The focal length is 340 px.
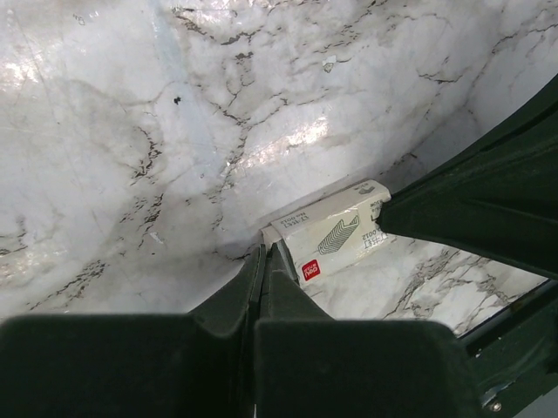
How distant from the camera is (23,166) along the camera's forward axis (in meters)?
0.113

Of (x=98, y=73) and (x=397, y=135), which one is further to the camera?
(x=397, y=135)

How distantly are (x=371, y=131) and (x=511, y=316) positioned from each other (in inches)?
8.59

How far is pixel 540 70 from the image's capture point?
0.639 feet

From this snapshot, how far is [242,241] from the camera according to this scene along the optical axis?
15.6 cm

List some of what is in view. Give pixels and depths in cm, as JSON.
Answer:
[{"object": "little white staple box", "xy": [336, 232], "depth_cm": 15.5}]

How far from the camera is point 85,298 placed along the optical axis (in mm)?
136

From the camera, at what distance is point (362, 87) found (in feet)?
0.504

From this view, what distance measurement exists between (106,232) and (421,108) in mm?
155

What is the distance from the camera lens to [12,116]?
0.108 meters

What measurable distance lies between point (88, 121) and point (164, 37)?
3.9 centimetres

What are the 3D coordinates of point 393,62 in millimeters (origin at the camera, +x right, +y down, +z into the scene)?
(51, -69, 156)

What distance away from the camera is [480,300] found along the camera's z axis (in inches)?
9.87

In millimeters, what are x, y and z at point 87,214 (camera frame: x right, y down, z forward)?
(-72, 1, 126)

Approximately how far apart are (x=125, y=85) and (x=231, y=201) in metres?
0.059

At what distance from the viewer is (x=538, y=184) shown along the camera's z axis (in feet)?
0.405

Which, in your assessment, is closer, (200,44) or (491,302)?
(200,44)

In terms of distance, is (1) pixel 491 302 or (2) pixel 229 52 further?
(1) pixel 491 302
